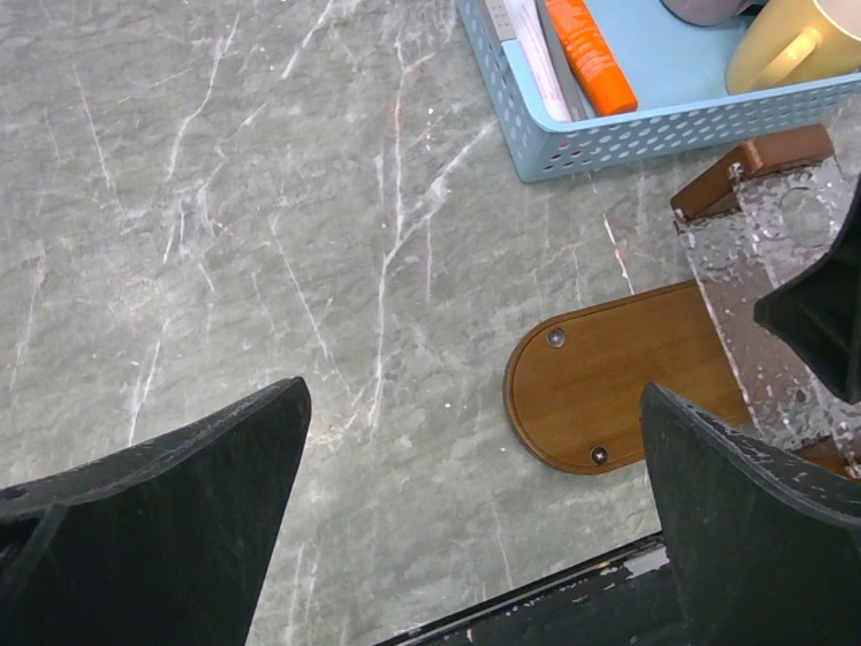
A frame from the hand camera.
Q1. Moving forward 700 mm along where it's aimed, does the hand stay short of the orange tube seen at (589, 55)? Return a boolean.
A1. false

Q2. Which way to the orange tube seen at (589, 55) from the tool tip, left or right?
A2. right

